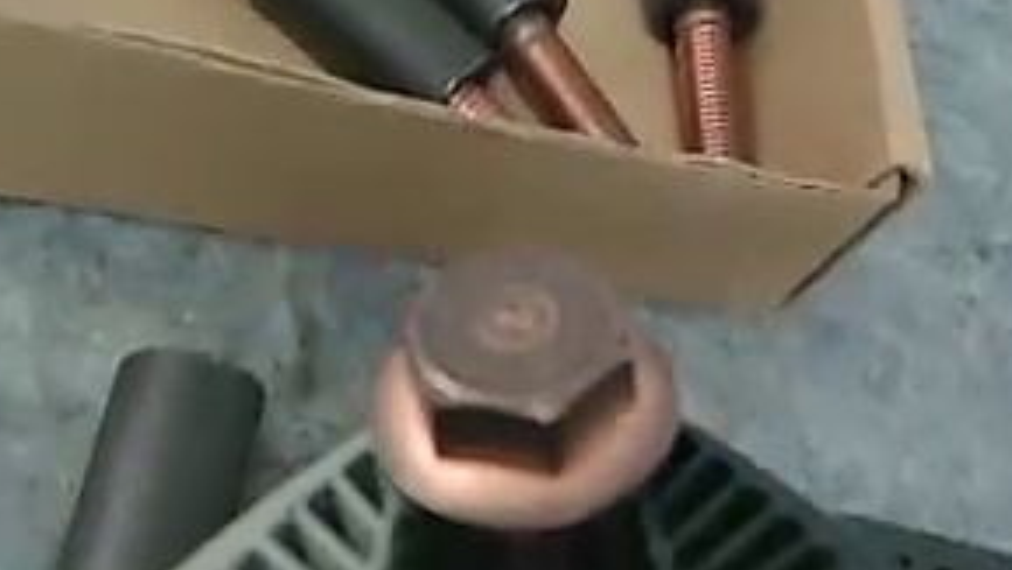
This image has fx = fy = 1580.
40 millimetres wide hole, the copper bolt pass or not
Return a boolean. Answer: True
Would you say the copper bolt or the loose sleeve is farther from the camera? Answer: The loose sleeve.
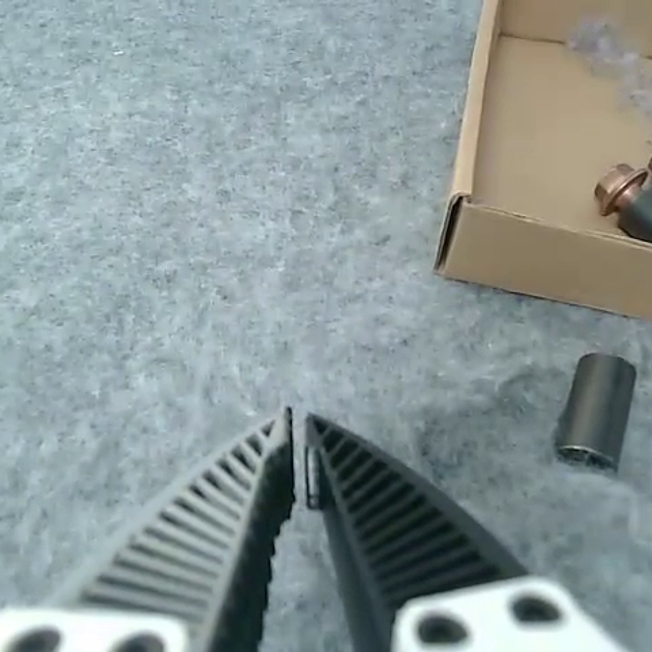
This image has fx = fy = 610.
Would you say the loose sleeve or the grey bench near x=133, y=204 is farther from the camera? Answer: The grey bench.
